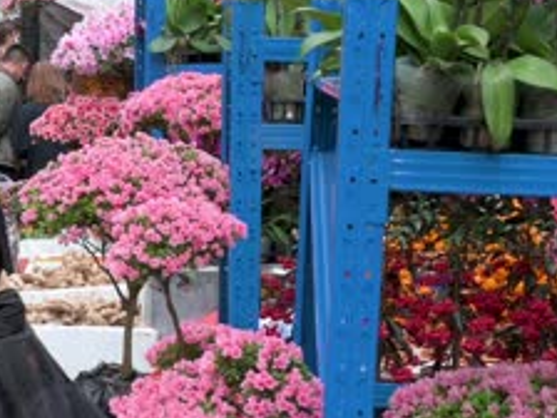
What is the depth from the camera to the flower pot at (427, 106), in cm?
366.2
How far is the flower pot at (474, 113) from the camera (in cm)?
364.2
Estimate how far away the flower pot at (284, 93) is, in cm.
649.6
